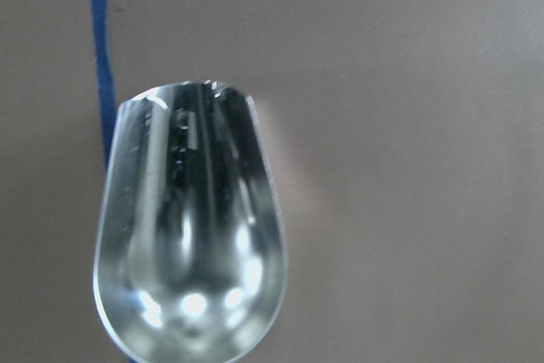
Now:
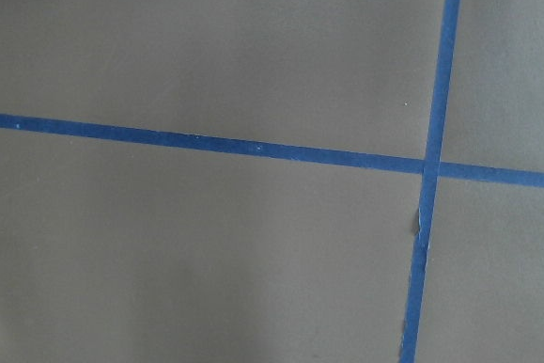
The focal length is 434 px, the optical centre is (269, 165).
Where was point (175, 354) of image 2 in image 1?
[531, 175]
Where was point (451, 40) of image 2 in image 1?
out of view
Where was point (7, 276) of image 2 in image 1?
[310, 122]
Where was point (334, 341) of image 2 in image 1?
out of view
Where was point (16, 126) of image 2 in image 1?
out of view
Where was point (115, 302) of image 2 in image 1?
[448, 127]
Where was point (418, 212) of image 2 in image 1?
out of view
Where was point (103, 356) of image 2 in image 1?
[444, 196]
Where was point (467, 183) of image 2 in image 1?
out of view
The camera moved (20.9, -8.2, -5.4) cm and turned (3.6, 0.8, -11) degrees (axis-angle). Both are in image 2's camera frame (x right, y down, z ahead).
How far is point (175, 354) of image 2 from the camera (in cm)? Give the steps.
Match in image 1: (531, 175)
Lens distortion: small
Corrected for the turn = (531, 175) rotated by (-3.6, -0.8, 11) degrees = (515, 251)
Shift in x = 515 - 175 = 340 px
Pixels from centre = 515 - 269 = 246 px
Depth = (focal length * move right - pixels from centre * move ahead) / shift = (434 * 20.9 - 246 * (-5.4)) / 340 = (9070.6 - (-1328.4)) / 340 = 10399 / 340 = 30.6 cm
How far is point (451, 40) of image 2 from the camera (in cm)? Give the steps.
Match in image 1: out of view, so can't triangulate
Depth by eye ~ 29.5 cm
